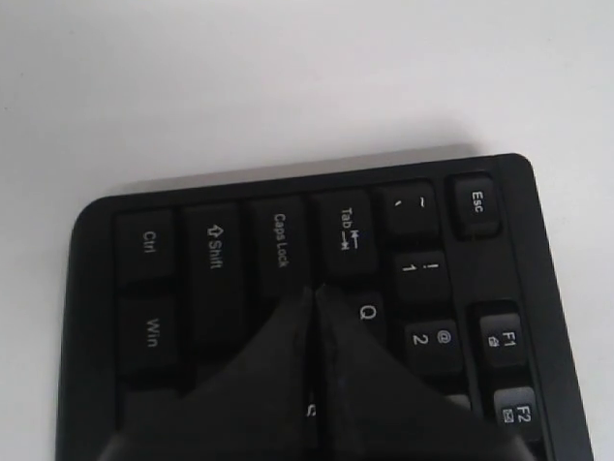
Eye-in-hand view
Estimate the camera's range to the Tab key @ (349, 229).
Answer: 5 in
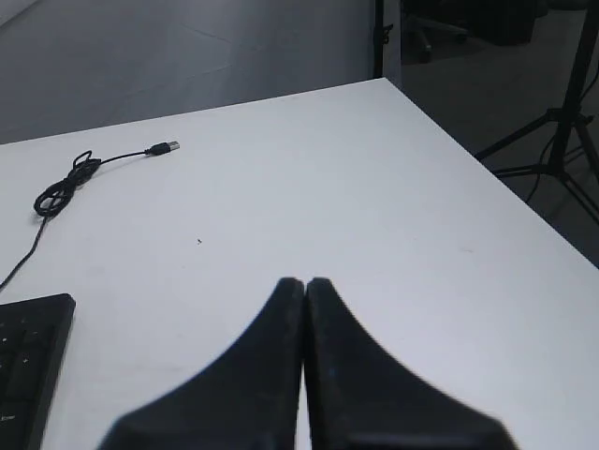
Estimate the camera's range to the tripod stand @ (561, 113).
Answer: 47 in
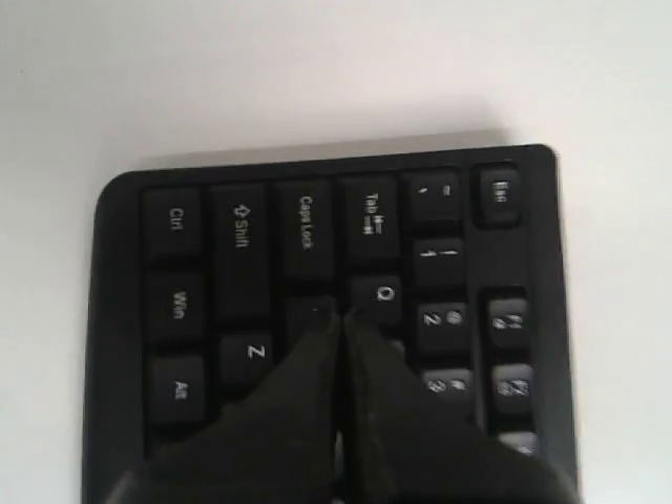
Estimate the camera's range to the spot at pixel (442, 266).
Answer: 6 in
